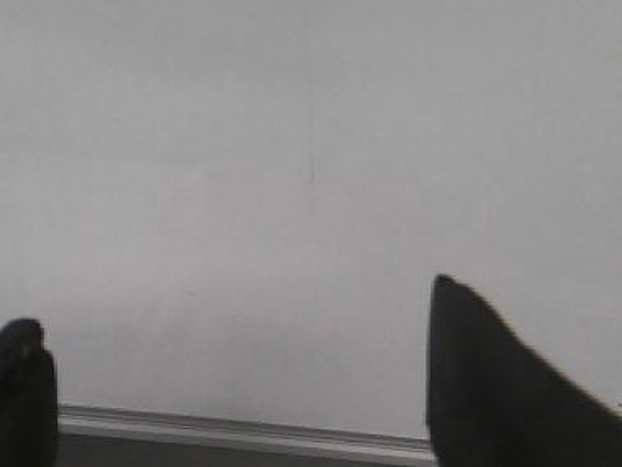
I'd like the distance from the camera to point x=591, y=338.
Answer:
37.8 cm
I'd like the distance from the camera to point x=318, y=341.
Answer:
38.0 cm
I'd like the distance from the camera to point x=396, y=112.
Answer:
31.6 cm
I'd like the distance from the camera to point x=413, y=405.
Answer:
40.3 cm
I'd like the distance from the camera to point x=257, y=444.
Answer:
41.6 cm
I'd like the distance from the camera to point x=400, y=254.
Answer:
35.3 cm
